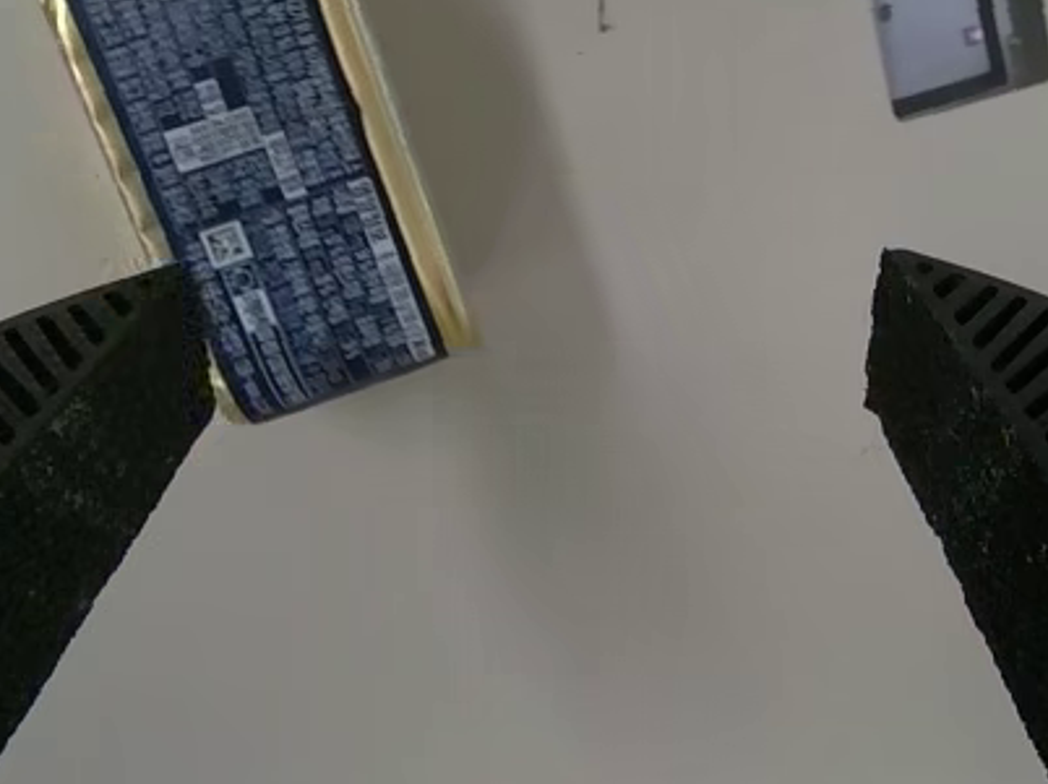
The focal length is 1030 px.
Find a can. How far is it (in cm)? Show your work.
Position in the image: (248, 144)
Edges: (122, 192), (393, 98)
Apparent size = sqrt((393 - 122)**2 + (192 - 98)**2) = 287 px
Physical size ~ 4.9 cm
Depth = focal length * physical size / apparent size = 1030 * 4.9 / 287 = 17.6 cm
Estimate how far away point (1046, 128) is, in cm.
28.5
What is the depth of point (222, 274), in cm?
18.1
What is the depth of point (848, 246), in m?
0.28
